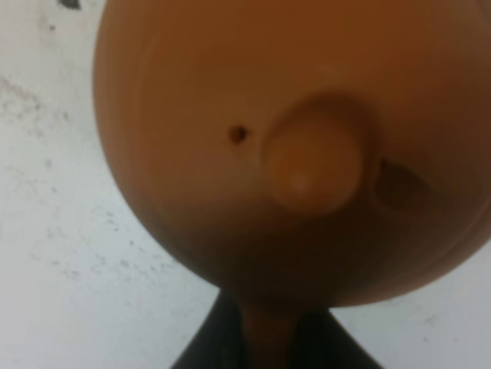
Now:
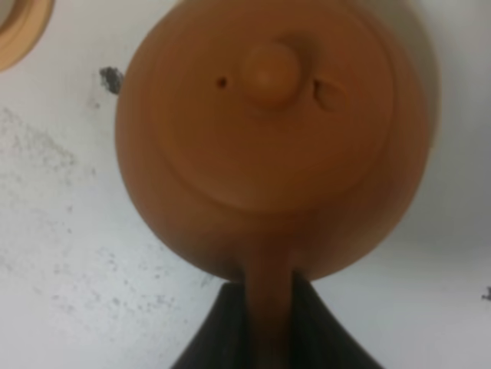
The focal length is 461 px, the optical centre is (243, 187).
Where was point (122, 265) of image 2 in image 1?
[123, 224]
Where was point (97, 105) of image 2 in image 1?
[52, 27]
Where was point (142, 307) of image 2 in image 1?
[154, 267]
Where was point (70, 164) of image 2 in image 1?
[36, 109]
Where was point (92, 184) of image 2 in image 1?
[68, 132]
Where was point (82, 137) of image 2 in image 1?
[42, 73]
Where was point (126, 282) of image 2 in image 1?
[131, 242]
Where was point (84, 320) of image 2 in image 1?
[92, 284]
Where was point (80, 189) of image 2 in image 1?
[54, 139]
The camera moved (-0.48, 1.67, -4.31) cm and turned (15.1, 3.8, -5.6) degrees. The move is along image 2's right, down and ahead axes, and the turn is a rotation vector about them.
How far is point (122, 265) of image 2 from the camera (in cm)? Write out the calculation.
Same point in image 1: (123, 224)
Lens distortion: small
Without the rotation = (123, 224) rotated by (-15.1, -3.8, 5.6) degrees = (72, 339)
Parallax in y = 339 − 265 = 74 px
Pixels from centre = 339 − 187 = 152 px
Depth = (focal length × move down − pixels from centre × move ahead) / parallax = (461 × 1.67 − 152 × (-4.31)) / 74 = (769.87 − (-655.12)) / 74 = 1424.99 / 74 = 19.3 cm
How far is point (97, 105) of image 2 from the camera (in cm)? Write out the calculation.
Same point in image 1: (52, 27)
Lens distortion: small
Without the rotation = (52, 27) rotated by (-15.1, -3.8, 5.6) degrees = (38, 133)
Parallax in x = 38 − 97 = -59 px
Pixels from centre = 38 − 243 = -205 px
Depth = (focal length × move right − pixels from centre × move ahead) / parallax = (461 × (-0.48) − (-205) × (-4.31)) / (-59) = (-221.28 − 883.55) / (-59) = -1104.83 / (-59) = 18.7 cm
